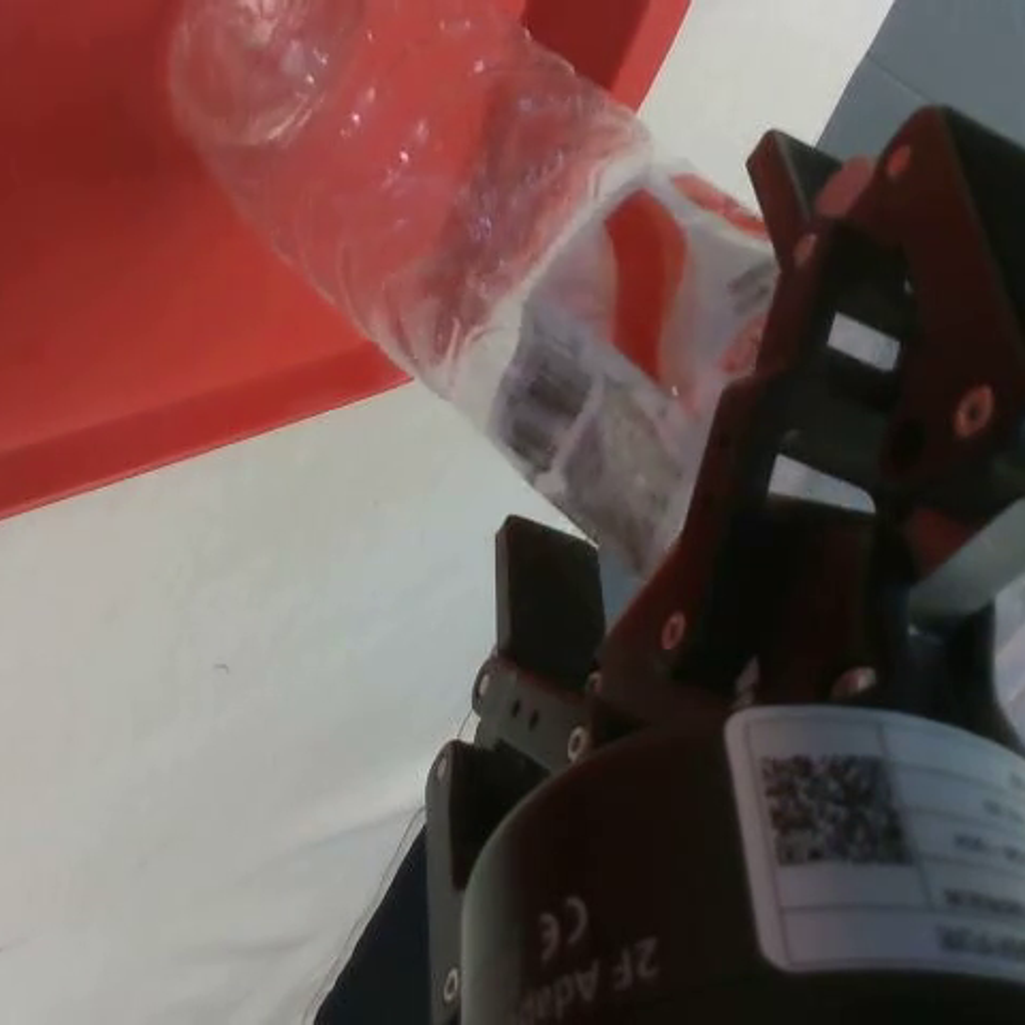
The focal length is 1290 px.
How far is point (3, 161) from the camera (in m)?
0.269
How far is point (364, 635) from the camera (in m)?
0.595
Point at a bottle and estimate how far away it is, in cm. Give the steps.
Position in the image: (464, 193)
Opposite edges: (371, 338), (594, 87)
Span in pixels = √((594 - 371)² + (338 - 87)²) = 336 px
Physical span ≈ 6.8 cm
Depth = focal length · physical span / span in pixels = 1290 · 6.8 / 336 = 26.1 cm
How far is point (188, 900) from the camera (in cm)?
67.1
